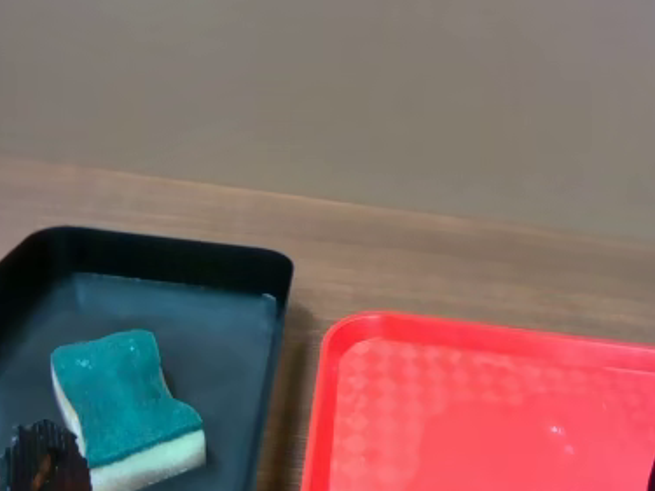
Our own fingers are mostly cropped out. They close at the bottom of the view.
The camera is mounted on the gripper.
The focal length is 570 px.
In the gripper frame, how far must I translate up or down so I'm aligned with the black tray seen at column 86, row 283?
11.9 cm down
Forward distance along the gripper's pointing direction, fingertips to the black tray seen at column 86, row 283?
29.1 cm
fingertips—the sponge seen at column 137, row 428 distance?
20.7 cm
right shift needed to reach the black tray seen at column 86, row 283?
Nope
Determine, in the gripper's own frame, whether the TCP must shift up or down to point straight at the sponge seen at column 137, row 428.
Down
